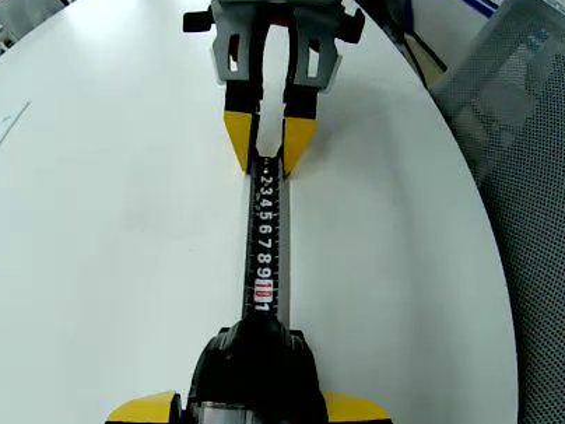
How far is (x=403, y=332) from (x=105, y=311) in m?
0.19

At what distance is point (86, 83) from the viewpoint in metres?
0.33

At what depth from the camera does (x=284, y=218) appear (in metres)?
0.20

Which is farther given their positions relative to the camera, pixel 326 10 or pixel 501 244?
pixel 501 244

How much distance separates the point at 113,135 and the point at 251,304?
0.22 metres

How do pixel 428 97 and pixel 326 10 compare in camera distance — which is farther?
pixel 428 97

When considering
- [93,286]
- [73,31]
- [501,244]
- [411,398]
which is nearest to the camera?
[411,398]

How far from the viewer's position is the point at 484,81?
259 millimetres

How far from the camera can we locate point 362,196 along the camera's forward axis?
8.68 inches

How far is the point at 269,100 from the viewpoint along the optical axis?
0.28 m

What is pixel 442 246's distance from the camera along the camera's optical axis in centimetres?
20.0

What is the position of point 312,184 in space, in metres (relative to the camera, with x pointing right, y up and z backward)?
(0.023, 0.021, -0.225)

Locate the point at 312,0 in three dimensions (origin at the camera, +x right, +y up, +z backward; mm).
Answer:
(21, 135, -154)

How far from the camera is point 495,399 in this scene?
0.14m

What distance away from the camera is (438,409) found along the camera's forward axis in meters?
0.14

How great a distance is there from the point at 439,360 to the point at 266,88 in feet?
0.95

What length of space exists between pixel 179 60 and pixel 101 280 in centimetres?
30.1

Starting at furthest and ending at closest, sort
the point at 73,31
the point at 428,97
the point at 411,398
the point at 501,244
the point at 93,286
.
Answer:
the point at 73,31
the point at 428,97
the point at 501,244
the point at 93,286
the point at 411,398

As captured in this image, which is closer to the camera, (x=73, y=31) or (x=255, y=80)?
(x=255, y=80)

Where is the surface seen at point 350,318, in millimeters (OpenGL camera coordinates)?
(42, -63, -169)

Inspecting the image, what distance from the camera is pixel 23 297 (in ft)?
0.53

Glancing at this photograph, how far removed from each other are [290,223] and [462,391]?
16.7 centimetres

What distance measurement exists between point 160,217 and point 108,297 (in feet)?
0.23
